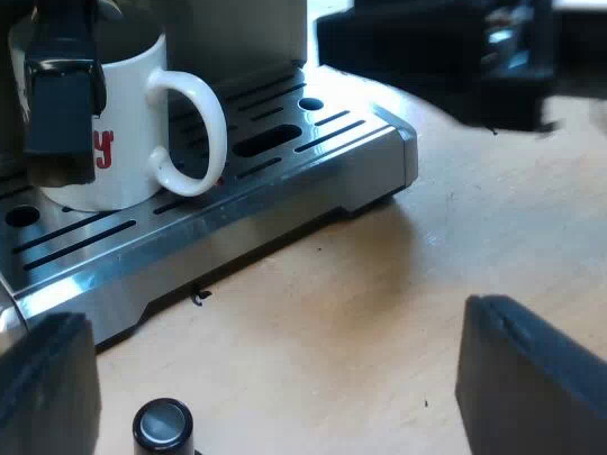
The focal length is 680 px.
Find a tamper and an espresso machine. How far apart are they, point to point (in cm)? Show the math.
Tamper: at (163, 424), depth ≈ 27.7 cm
Espresso machine: at (247, 17), depth ≈ 48.9 cm
Offset across the image ≈ 22.5 cm
Depth offset = 48.9 - 27.7 = 21.2 cm
Distance = √(offset across the image² + depth offset²) = √(22.5² + 21.2²) = 30.9 cm
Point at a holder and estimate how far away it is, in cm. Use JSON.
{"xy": [63, 62], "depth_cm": 24.0}
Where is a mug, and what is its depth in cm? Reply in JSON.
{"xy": [118, 129], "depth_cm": 35.8}
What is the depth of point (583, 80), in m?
0.255
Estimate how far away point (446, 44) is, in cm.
26.5
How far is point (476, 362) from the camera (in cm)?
11.2
